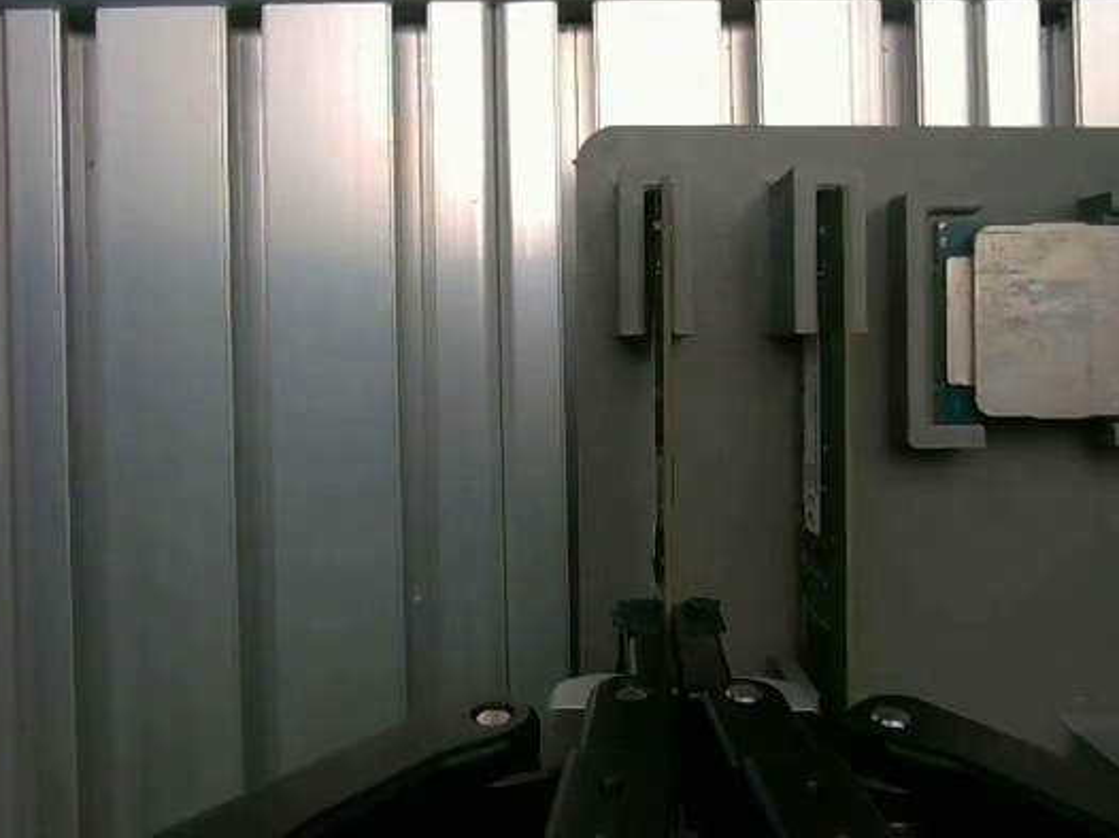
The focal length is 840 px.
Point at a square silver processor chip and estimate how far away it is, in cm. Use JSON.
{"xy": [1056, 324], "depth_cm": 18.4}
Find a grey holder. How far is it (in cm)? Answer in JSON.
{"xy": [730, 456], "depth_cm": 19.6}
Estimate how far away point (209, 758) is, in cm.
19.9
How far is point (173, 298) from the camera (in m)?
0.200
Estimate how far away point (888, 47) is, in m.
0.208
